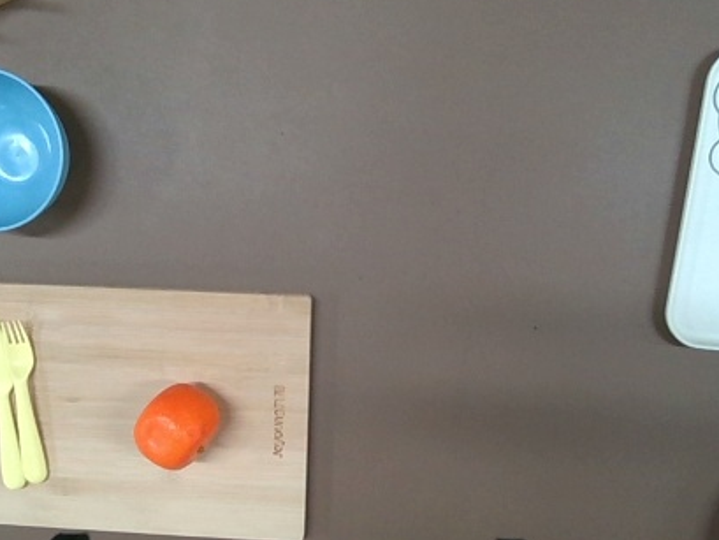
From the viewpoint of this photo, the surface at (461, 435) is 640 mm away.
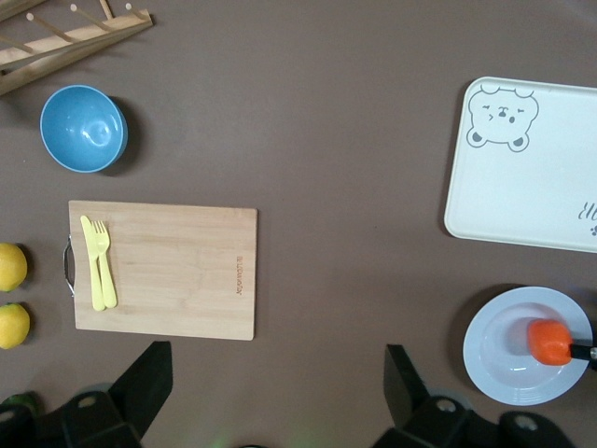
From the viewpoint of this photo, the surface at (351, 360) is 666 mm away.
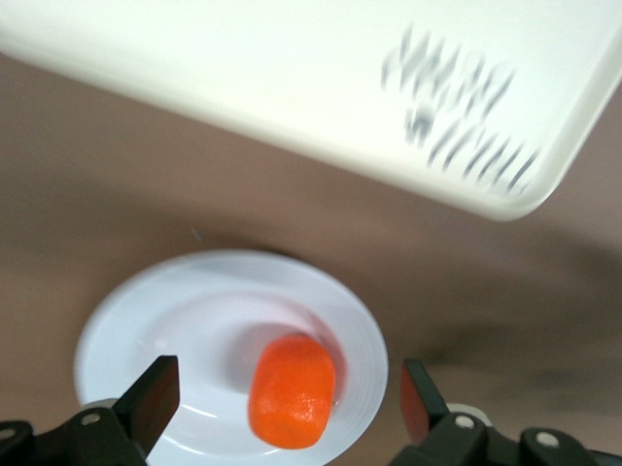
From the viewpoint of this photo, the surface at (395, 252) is 274 mm away.
